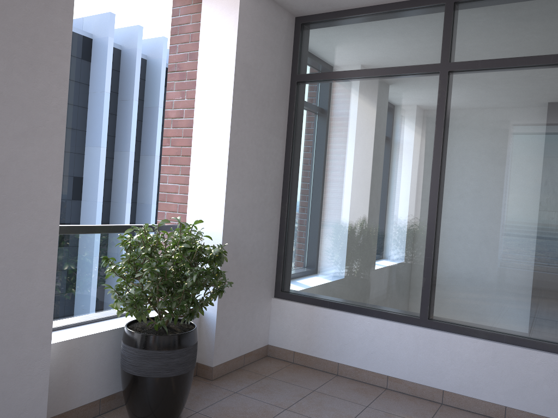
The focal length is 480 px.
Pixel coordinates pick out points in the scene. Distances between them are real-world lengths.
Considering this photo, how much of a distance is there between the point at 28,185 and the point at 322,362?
260 cm

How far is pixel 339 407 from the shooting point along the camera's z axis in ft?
10.5

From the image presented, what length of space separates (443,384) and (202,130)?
250cm

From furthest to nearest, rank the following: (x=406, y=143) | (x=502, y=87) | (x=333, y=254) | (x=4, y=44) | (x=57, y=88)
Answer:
(x=333, y=254)
(x=406, y=143)
(x=502, y=87)
(x=57, y=88)
(x=4, y=44)

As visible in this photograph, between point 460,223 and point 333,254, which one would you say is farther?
point 333,254

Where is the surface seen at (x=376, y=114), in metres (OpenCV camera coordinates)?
(0.76, -0.74, 3.74)

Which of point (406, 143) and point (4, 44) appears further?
point (406, 143)

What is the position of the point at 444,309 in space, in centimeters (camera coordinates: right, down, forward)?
(118, 72, 345)

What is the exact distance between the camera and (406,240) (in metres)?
3.60

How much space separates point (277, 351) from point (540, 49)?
298cm

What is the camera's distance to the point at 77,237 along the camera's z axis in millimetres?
2843

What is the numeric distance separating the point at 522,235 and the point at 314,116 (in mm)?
1816

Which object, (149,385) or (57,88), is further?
(149,385)

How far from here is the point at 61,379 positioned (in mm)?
2598

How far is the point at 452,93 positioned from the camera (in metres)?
3.45

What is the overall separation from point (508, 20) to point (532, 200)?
1.23 m

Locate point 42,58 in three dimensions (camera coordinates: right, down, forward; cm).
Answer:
(-108, -69, 221)

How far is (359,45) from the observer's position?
3823mm

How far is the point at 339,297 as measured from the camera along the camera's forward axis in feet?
12.7

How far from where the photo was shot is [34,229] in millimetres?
2244

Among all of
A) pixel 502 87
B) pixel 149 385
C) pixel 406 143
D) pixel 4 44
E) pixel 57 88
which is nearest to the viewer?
pixel 4 44

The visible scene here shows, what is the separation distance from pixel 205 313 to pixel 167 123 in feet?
4.88

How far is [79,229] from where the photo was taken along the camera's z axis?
111 inches
